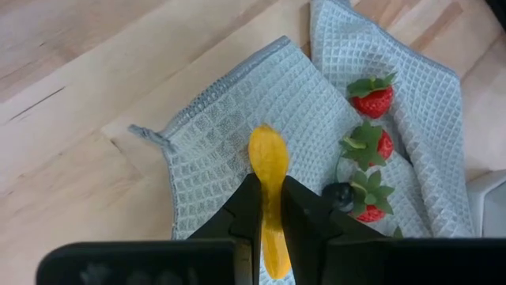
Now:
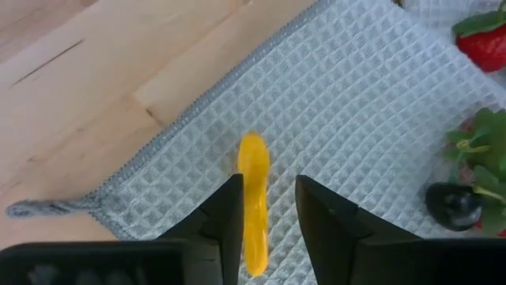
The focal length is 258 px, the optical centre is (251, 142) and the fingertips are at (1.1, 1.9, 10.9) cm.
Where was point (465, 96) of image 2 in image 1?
[349, 121]
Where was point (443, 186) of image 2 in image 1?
[333, 185]
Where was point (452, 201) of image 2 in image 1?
[338, 196]
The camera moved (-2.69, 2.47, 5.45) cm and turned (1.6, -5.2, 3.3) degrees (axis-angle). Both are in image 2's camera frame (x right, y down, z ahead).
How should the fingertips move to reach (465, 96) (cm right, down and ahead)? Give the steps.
Match in image 1: (349, 121)
Lens distortion: small
Corrected for the turn = (349, 121) rotated by (-1.6, 5.2, -3.3) degrees = (375, 121)
Disparity in x = 375 − 465 = -90 px
Pixels from centre = 375 − 251 = 124 px
Depth = (focal length × move right − pixels from centre × move ahead) / disparity = (258 × (-2.69) − 124 × 5.45) / (-90) = (-694.02 − 675.8) / (-90) = -1369.82 / (-90) = 15.2 cm
Right of the camera ≈ 12.8 cm
Down from the camera ≈ -2.7 cm
From the fingertips = (right, down, depth) − fingertips = (12.8, -2.7, 15.2) − (1.1, 1.9, 10.9) = (11.7, -4.6, 4.3) cm
Between the fingers? no
